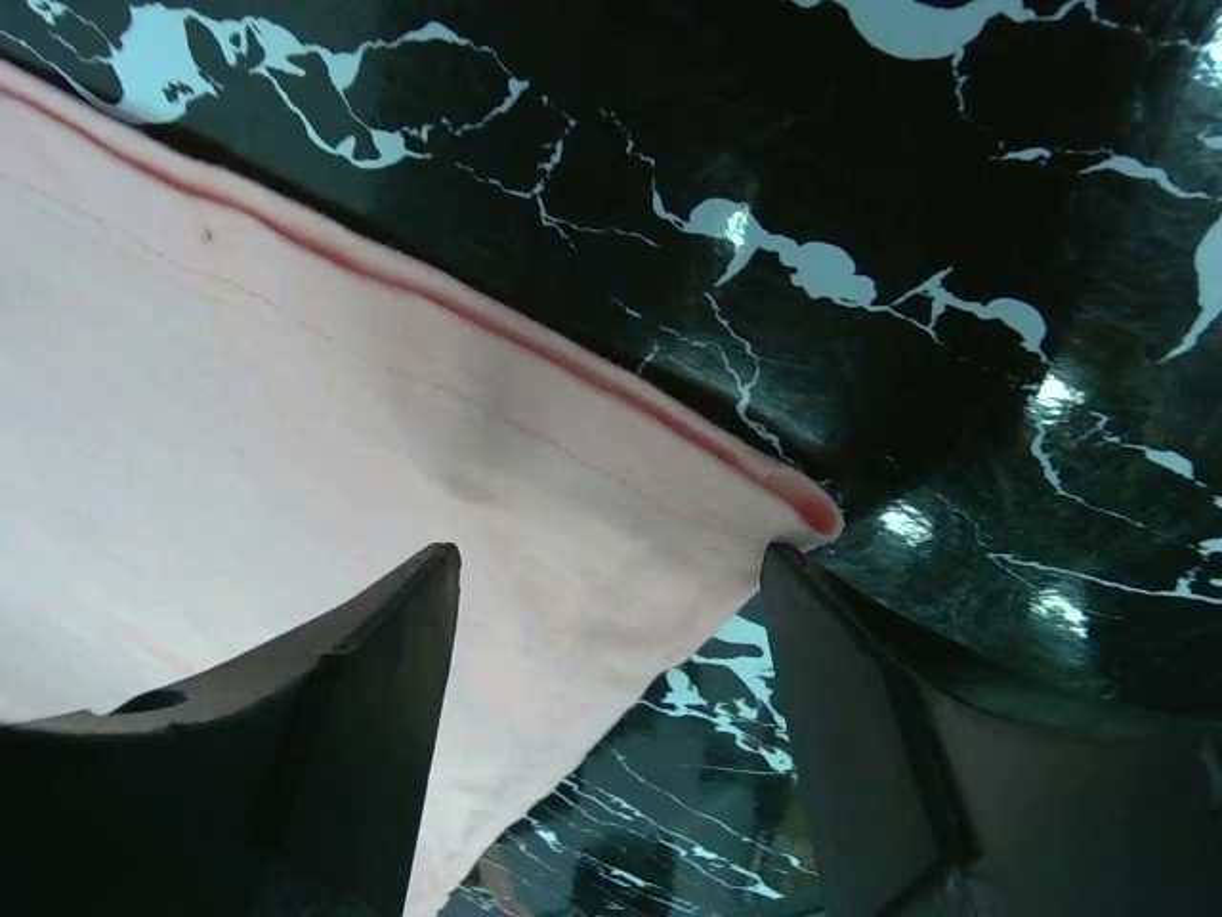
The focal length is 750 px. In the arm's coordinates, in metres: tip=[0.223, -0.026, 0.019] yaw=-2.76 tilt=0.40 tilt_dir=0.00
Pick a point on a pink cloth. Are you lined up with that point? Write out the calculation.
Pink cloth: at (256, 405)
Where the gripper would land: (629, 527)
Offset right in the image ≈ -0.094 m
Offset up in the image ≈ 0.008 m
Image right, in the arm's axes = (cos(yaw), sin(yaw)) = (cos(-2.76), sin(-2.76)) = (-0.928, -0.372)
Image up, in the arm's axes = (-sin(yaw), cos(yaw)) = (0.372, -0.928)
Move = offset right × image right + offset up × image up = -0.094 × (-0.928, -0.372) + 0.008 × (0.372, -0.928) = (0.090, 0.028) m
New position = tip + move = (0.223, -0.026) + (0.090, 0.028) = (0.313, 0.002) m
Length of the move = √(0.090² + 0.028²) = 0.094 m
Lined up (within 0.02 m)? 0.094 ≥ 0.02, so no
